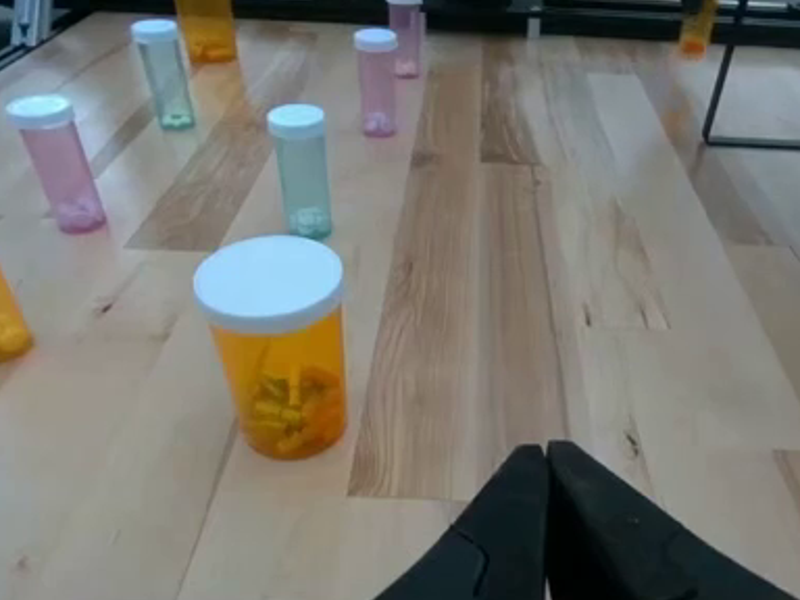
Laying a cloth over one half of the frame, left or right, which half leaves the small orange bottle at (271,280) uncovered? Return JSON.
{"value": "right"}
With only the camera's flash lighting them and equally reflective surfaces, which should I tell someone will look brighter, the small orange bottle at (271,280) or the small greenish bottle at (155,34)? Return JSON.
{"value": "the small orange bottle"}
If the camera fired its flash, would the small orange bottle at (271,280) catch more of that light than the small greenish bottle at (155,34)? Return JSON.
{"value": "yes"}
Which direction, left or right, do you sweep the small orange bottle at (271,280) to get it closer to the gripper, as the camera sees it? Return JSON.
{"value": "right"}
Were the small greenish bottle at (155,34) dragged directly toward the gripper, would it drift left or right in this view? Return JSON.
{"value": "right"}
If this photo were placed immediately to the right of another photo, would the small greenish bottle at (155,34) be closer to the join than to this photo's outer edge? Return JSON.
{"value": "yes"}
